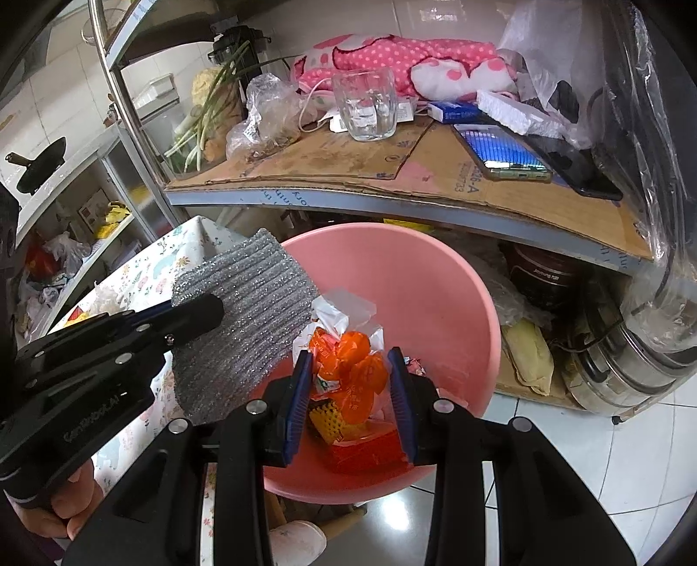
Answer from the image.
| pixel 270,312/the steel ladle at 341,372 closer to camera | Not in frame. |
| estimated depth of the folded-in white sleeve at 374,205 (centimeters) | No folded-in white sleeve in this image. |
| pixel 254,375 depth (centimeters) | 14.6 |
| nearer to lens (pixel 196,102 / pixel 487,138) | pixel 487,138 |
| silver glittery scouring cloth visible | YES. |
